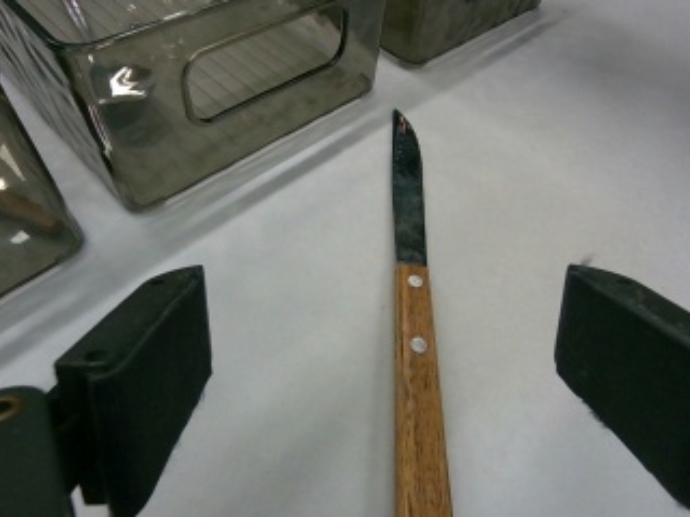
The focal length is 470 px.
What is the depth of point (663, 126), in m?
0.271
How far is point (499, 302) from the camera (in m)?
0.189
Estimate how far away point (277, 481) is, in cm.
14.4
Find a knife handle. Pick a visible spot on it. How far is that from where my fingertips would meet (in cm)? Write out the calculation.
Where the fingertips would meet: at (386, 290), depth ≈ 11.4 cm
Knife handle: at (421, 466), depth ≈ 13.6 cm
Ahead = object depth - fingertip depth = 13.6 - 11.4 = 2.2 cm
Right of the fingertips ≈ 1.2 cm
Down from the fingertips ≈ 5.3 cm
Total distance = sqrt(ahead^2 + right^2 + down^2) = sqrt(2.2^2 + 1.2^2 + 5.3^2) = 5.9 cm
